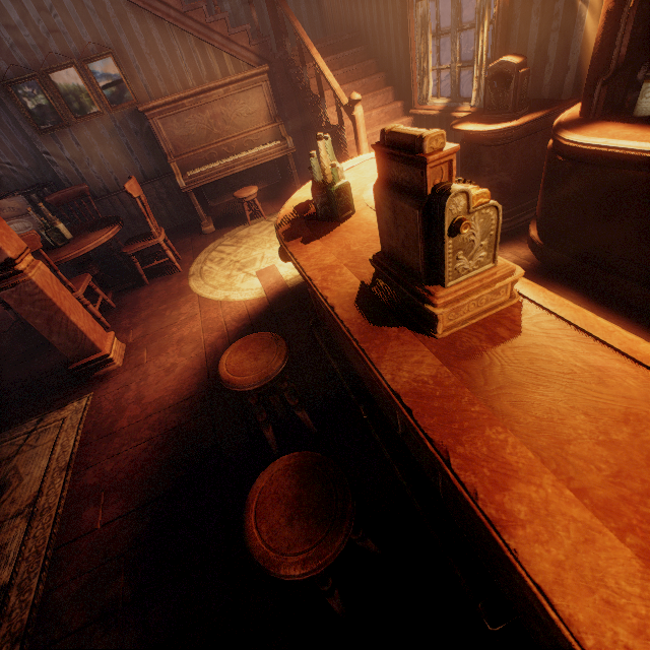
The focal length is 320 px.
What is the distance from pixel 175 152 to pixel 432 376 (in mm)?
5645

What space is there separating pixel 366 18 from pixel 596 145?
477 centimetres

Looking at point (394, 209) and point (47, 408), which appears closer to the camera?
point (394, 209)

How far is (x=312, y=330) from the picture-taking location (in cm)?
272

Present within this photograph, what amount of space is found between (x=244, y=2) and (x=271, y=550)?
813 centimetres

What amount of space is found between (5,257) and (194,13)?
4620 millimetres

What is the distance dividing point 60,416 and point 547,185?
14.8 feet

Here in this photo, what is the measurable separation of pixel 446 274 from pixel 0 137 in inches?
320

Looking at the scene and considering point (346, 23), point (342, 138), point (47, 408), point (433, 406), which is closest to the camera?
point (433, 406)

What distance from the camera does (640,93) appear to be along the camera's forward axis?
2125 millimetres

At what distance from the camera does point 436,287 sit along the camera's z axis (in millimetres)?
1134

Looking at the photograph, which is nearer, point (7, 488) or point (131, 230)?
point (7, 488)

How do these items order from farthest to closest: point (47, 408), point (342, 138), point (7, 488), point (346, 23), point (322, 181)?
1. point (346, 23)
2. point (342, 138)
3. point (47, 408)
4. point (7, 488)
5. point (322, 181)

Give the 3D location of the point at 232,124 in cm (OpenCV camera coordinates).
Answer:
(-147, -318, 516)

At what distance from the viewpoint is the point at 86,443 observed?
254cm

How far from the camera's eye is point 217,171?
5.07 metres

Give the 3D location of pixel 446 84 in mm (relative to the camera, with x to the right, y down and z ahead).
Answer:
(4175, -8262, 11180)

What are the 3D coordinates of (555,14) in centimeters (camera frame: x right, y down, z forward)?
(194, -262, 275)

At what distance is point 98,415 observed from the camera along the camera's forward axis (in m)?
2.74

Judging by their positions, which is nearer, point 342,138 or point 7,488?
point 7,488

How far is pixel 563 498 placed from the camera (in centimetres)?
72

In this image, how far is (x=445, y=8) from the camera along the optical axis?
21.8 metres

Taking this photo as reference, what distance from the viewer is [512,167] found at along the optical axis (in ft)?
9.84
